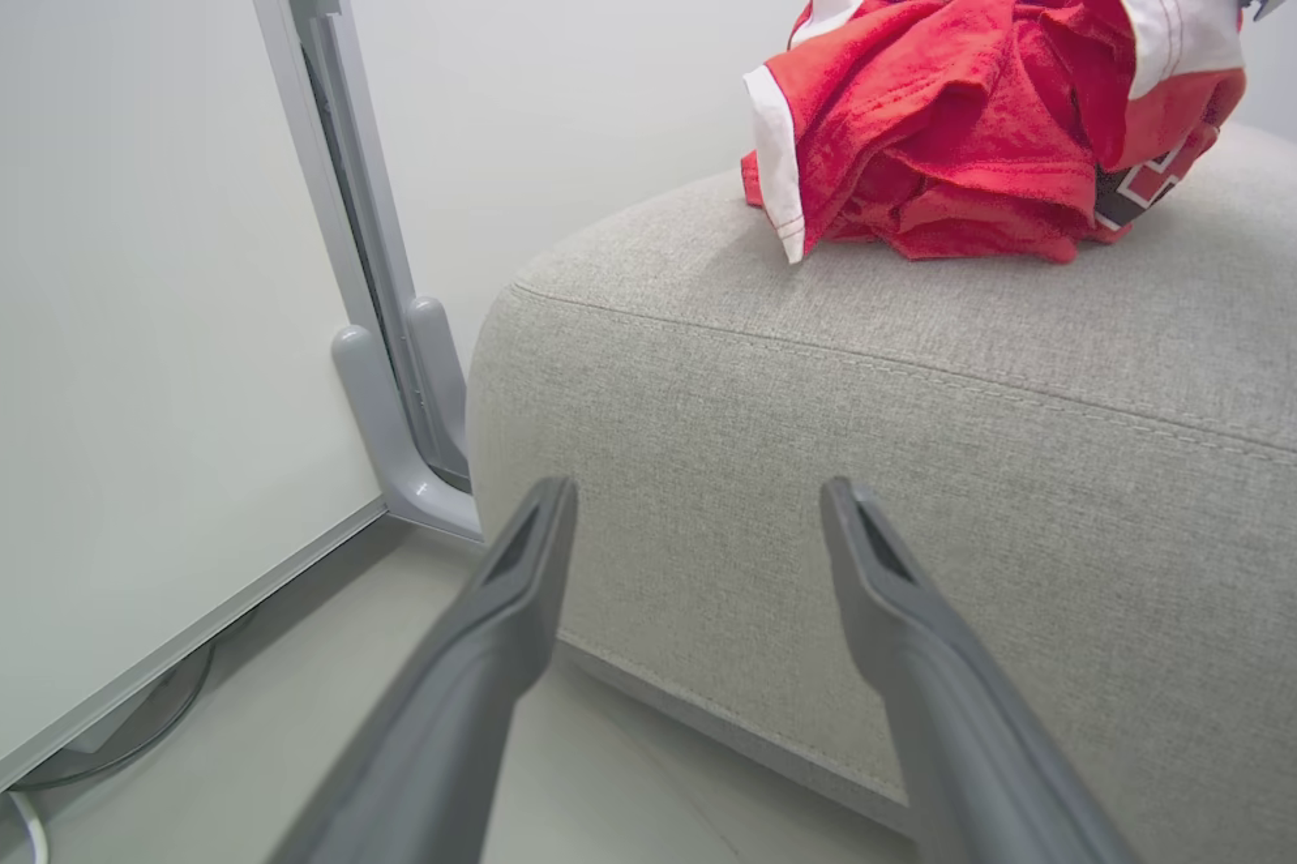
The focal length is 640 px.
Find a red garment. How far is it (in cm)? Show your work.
Position in the image: (983, 125)
Edge pixels: (756, 131), (1216, 131)
Apparent span = 1216 - 756 = 460 px
Physical span ≈ 17.4 cm
Depth = focal length · physical span / apparent span = 640 · 17.4 / 460 = 24.2 cm
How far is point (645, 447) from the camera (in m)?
0.301
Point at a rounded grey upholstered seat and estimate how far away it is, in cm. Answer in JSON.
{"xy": [1197, 439], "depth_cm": 20.8}
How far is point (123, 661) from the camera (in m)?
0.431
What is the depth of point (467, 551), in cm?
65.2
